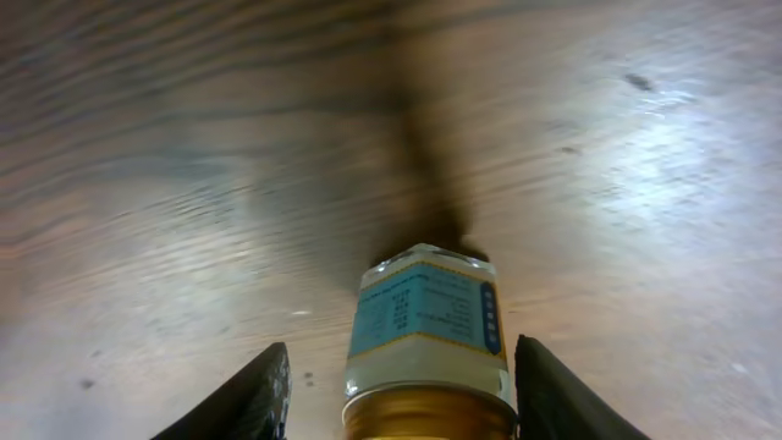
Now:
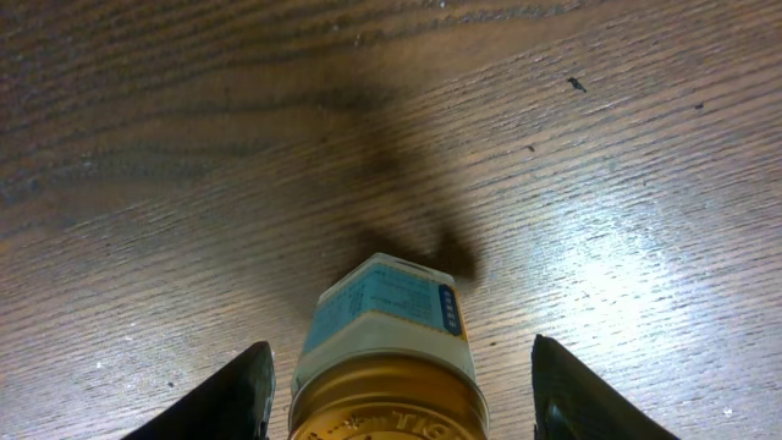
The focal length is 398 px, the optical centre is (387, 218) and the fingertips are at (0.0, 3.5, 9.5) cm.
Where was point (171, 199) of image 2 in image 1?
[194, 196]
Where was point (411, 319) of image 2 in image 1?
[453, 340]
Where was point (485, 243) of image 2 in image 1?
[524, 234]
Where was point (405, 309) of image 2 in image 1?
[447, 326]
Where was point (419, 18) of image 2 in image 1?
[438, 11]
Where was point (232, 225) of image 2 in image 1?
[259, 216]
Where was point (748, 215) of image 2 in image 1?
out of view
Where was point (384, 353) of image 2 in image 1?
[425, 386]
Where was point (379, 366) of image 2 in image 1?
[420, 401]
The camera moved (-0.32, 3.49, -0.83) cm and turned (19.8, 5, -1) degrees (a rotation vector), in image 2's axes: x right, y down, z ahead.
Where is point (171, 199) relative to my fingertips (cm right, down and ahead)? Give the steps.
Match in image 1: (194, 196)
Lens distortion: small
With the camera's turn undone = (194, 196) rotated by (-19.8, -5, 1) degrees = (139, 335)
Parallax in y = 335 - 199 = 136 px
Pixels from centre = 335 - 218 = 117 px
Depth = (focal length · move down - pixels from centre · move ahead) / parallax = (398 · 3.49 - 117 · (-0.83)) / 136 = (1389.02 - (-97.11)) / 136 = 1486.13 / 136 = 10.9 cm
Right of the camera = (x - centre x) · depth / focal length = (171 - 387) · 10.9 / 398 = -5.9 cm
Down from the camera = (y - centre y) · depth / focal length = (199 - 218) · 10.9 / 398 = -0.5 cm
From the fingertips = (right, down, depth) - fingertips = (-5.9, -0.5, 10.9) - (0.0, 3.5, 9.5) = (-5.9, -4.0, 1.4) cm
Would the fingertips close on that exact spot? no
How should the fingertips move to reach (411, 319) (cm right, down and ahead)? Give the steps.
Match in image 1: (453, 340)
Lens distortion: small
With the camera's turn undone = (453, 340) rotated by (-19.8, -5, 1) degrees = (423, 515)
Parallax in y = 515 - 319 = 196 px
Pixels from centre = 515 - 218 = 297 px
Depth = (focal length · move down - pixels from centre · move ahead) / parallax = (398 · 3.49 - 297 · (-0.83)) / 196 = (1389.02 - (-246.51)) / 196 = 1635.53 / 196 = 8.3 cm
Right of the camera = (x - centre x) · depth / focal length = (411 - 387) · 8.3 / 398 = 0.5 cm
Down from the camera = (y - centre y) · depth / focal length = (319 - 218) · 8.3 / 398 = 2.1 cm
From the fingertips = (right, down, depth) - fingertips = (0.5, 2.1, 8.3) - (0.0, 3.5, 9.5) = (0.5, -1.4, -1.2) cm
Would the fingertips close on that exact spot? maybe
